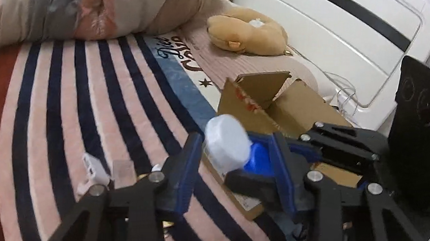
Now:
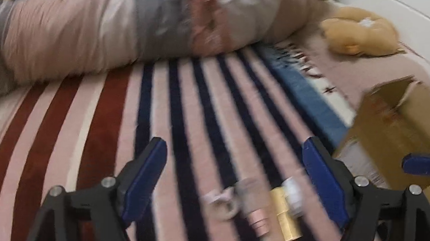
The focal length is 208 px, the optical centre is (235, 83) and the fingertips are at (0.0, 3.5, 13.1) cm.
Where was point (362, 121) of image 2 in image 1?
[225, 108]
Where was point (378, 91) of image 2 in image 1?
[242, 80]
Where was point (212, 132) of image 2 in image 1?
[85, 115]
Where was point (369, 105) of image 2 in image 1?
[232, 91]
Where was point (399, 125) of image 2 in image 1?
[265, 112]
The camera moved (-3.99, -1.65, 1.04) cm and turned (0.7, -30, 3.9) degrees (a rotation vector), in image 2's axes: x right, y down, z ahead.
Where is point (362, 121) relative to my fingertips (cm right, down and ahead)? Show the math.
In image 1: (225, 108)
Lens distortion: too large to triangulate
Estimated depth ≈ 23.6 cm
Right of the camera ≈ 16.9 cm
Down from the camera ≈ 5.1 cm
Offset = (right, down, depth) - fingertips = (16.9, 5.1, 23.6) - (0.0, 3.5, 13.1) = (16.9, 1.6, 10.5) cm
If I closed now, would that point be between the fingertips? no
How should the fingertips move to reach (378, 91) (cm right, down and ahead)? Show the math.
In image 1: (242, 80)
Lens distortion: too large to triangulate
Estimated depth ≈ 23.6 cm
Right of the camera ≈ 19.6 cm
Down from the camera ≈ 1.1 cm
Offset = (right, down, depth) - fingertips = (19.6, 1.1, 23.6) - (0.0, 3.5, 13.1) = (19.6, -2.4, 10.5) cm
If I closed now, would that point be between the fingertips? no
